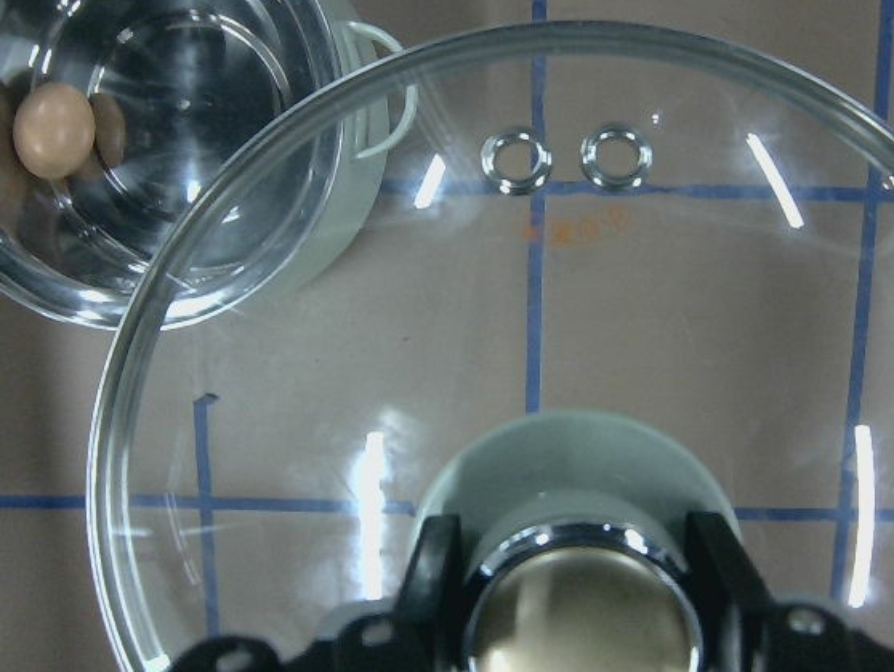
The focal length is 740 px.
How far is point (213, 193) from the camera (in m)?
0.204
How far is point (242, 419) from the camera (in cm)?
53.9
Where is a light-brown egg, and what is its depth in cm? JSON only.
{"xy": [55, 125], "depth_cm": 44.3}
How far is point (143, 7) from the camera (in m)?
0.458
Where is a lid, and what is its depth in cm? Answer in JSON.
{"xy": [643, 223], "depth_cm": 52.2}
